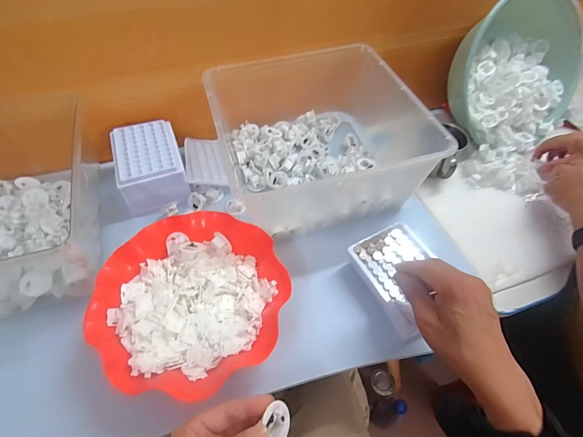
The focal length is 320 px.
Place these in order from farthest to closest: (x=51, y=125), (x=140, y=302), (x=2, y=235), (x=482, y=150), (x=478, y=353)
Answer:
(x=482, y=150) → (x=51, y=125) → (x=2, y=235) → (x=140, y=302) → (x=478, y=353)

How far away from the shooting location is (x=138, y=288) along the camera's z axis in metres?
0.397

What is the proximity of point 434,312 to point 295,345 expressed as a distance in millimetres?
178

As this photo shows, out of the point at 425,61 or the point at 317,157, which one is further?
the point at 425,61

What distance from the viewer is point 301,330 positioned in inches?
16.32

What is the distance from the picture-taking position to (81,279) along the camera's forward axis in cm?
39.9

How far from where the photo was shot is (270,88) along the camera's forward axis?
0.595m

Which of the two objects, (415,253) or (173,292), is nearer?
(173,292)

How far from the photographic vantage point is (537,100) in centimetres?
65.7

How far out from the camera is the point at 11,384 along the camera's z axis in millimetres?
374

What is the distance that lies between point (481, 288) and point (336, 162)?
0.314 m

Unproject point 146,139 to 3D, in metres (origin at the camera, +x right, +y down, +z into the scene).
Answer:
(-0.234, -0.128, 0.519)

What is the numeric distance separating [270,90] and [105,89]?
10.83 inches

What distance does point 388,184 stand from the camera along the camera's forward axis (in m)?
0.472

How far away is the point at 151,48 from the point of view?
0.520 metres

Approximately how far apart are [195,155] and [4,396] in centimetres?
40.4

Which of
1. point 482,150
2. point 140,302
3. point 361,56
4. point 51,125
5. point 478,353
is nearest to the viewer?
point 478,353

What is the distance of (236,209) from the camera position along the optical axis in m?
0.523

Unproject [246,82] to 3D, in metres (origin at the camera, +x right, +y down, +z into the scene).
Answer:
(-0.079, -0.241, 0.567)

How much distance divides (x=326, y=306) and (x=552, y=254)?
16.59 inches

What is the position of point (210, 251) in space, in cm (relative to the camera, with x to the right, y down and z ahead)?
(-11.2, 4.6, 44.3)

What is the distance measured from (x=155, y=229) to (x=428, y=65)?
63.2 centimetres

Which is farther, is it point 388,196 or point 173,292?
point 388,196
